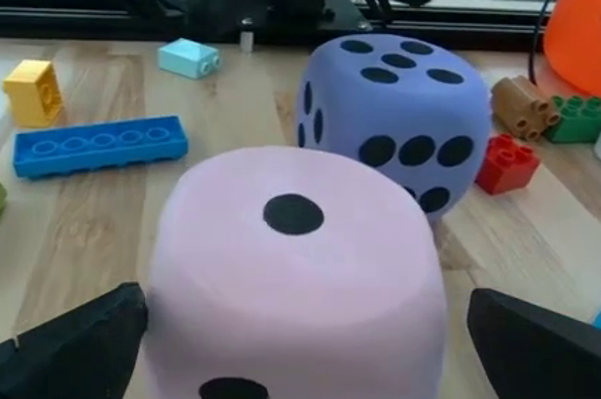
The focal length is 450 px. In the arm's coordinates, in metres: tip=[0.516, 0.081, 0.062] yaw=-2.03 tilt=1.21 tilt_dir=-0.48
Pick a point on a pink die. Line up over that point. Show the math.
Pink die: pixel (295, 295)
Spot straight below the gripper: (310, 304)
Gap right in the image ~ -0.004 m
Gap up in the image ~ -0.002 m
Image right, in the arm's axes = (cos(yaw), sin(yaw)) = (cos(-2.03), sin(-2.03)) = (-0.443, -0.896)
Image up, in the arm's axes = (-sin(yaw), cos(yaw)) = (0.896, -0.443)
Move = gap right * image right + gap up * image up = -0.004 * (-0.443, -0.896) + (-0.002) * (0.896, -0.443) = (0.000, 0.004) m
New position = tip + move = (0.516, 0.081) + (0.000, 0.004) = (0.516, 0.085) m
Length of the move = sqrt(0.000**2 + 0.004**2) = 0.004 m
Lined up already (within 0.02 m)? 0.004 < 0.02, so yes
